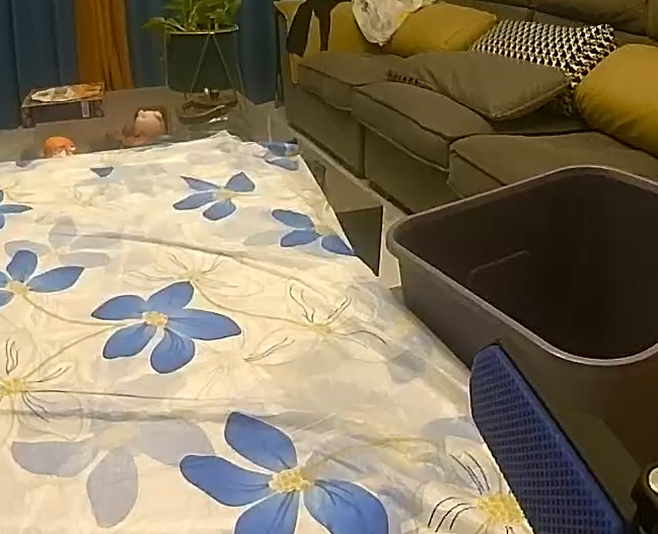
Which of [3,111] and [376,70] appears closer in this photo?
[376,70]

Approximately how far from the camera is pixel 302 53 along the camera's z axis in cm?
279.4

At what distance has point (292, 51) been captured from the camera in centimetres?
279.9

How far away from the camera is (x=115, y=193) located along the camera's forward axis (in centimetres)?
61.0

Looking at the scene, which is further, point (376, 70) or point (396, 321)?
point (376, 70)

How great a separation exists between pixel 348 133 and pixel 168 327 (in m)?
2.044

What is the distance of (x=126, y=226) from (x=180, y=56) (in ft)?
3.342

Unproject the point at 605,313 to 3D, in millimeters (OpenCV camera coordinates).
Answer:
(250, 48, 526)

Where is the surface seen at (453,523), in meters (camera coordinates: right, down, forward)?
(0.062, 0.121, 0.275)

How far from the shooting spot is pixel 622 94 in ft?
5.409

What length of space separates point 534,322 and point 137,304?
338 millimetres

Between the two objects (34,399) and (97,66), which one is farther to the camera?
(97,66)

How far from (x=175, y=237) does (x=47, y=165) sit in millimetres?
260

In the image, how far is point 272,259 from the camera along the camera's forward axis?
50.1cm

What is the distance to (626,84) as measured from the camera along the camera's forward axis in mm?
1653

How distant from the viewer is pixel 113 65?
122.46 inches

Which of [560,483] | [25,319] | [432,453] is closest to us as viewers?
[560,483]

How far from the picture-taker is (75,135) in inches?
59.80

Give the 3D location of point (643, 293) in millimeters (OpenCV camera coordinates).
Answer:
(269, 30, 488)

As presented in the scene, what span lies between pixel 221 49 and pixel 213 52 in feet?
0.083

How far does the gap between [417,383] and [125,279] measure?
0.236 m

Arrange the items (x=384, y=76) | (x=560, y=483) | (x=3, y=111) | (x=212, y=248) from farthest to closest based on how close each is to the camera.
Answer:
(x=3, y=111) → (x=384, y=76) → (x=212, y=248) → (x=560, y=483)

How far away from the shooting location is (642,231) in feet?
1.575
